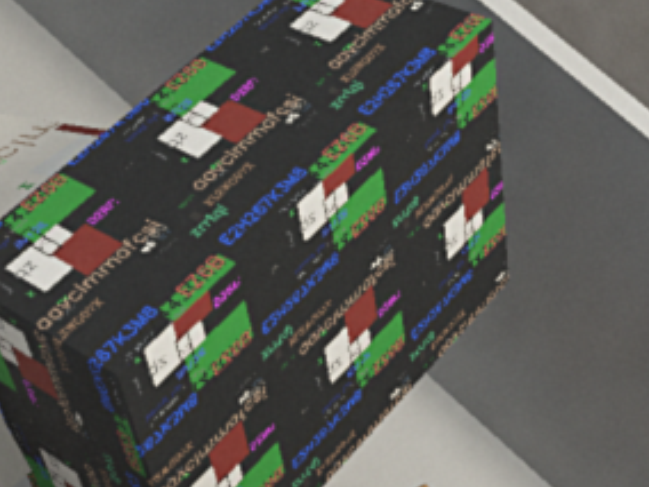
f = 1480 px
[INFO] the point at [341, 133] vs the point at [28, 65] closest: The point at [341, 133].
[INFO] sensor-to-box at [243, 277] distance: 0.36 metres.
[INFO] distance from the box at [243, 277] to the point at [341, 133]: 0.05 metres.
